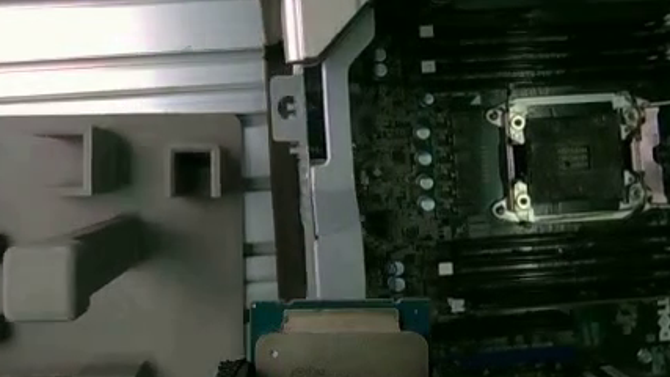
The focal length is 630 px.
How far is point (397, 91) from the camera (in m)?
0.368
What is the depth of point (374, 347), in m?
0.150
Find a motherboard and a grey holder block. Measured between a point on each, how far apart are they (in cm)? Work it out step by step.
Motherboard: pixel (579, 176), depth ~ 36.9 cm
Grey holder block: pixel (52, 278), depth ~ 23.4 cm
Offset across the image ~ 26.1 cm
Depth offset = 36.9 - 23.4 = 13.5 cm
Straight-line distance = sqrt(offset across the image**2 + depth offset**2) = sqrt(26.1**2 + 13.5**2) = 29.4 cm
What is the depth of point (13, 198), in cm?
37.1
